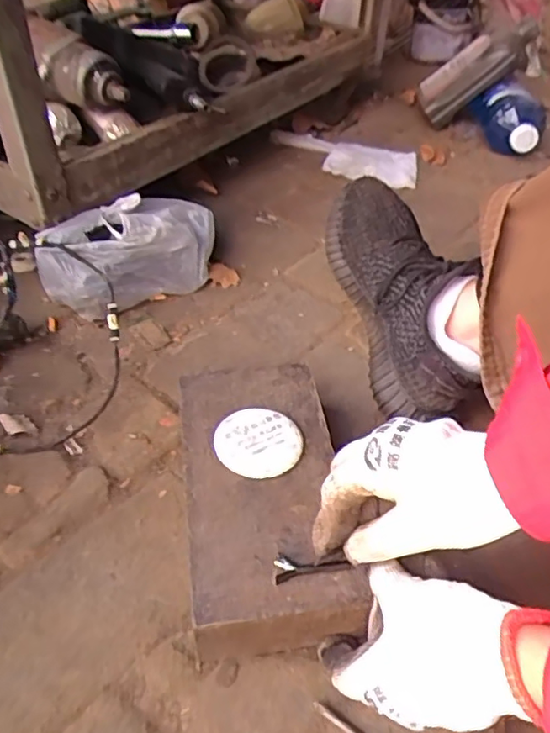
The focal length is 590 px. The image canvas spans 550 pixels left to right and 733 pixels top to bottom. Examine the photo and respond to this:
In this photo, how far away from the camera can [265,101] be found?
0.800m

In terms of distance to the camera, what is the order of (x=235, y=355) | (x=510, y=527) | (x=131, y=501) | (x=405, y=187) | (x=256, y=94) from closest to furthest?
(x=510, y=527), (x=131, y=501), (x=235, y=355), (x=256, y=94), (x=405, y=187)

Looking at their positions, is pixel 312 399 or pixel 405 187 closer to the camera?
pixel 312 399

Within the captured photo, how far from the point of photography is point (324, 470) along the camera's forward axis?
450 millimetres

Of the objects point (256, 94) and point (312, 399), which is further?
point (256, 94)

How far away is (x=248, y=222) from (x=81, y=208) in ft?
0.828

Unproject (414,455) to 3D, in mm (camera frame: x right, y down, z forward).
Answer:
(80, 51, 338)

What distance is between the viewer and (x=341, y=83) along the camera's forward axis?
96.1cm

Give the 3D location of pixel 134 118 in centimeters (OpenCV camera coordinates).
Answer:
(-15.8, -28.1, 66.7)

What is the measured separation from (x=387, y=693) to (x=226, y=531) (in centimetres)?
14.7

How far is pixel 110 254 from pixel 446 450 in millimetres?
409

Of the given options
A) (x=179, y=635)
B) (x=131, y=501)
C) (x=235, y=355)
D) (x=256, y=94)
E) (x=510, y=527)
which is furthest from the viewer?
(x=256, y=94)

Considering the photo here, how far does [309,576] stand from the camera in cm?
38.9

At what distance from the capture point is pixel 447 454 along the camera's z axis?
1.110 ft

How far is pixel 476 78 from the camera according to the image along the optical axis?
3.326 feet

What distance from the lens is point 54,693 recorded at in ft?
1.269

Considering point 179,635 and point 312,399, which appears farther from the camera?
point 312,399

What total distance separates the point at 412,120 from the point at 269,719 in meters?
1.040

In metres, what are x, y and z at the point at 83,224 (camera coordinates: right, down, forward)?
(-0.195, -0.145, 0.602)

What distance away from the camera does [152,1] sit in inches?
45.19

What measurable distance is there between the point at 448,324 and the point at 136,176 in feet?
1.285

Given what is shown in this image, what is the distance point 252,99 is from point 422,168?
31.6cm

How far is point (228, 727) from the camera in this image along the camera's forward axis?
37.7 centimetres
